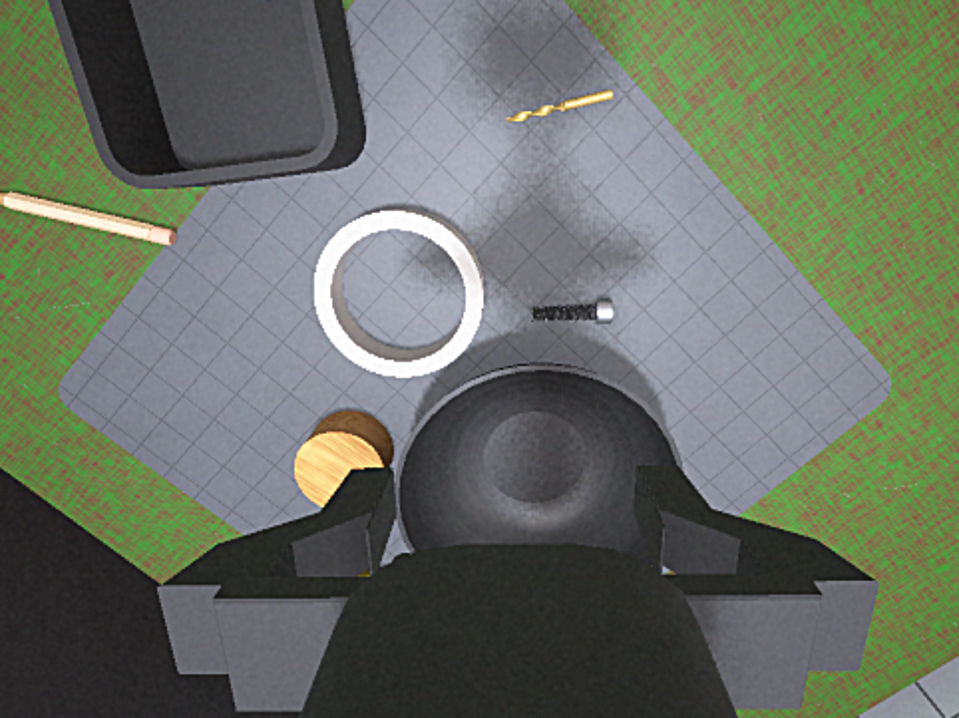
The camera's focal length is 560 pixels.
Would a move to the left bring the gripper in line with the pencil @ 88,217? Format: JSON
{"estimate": true}
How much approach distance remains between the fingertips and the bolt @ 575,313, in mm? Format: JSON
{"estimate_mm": 199}
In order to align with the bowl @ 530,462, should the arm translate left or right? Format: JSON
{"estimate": "right"}
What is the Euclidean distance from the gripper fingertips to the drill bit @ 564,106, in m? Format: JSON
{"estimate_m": 0.24}
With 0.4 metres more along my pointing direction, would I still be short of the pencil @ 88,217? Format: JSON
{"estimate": false}
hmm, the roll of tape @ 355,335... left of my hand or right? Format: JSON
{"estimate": "left"}
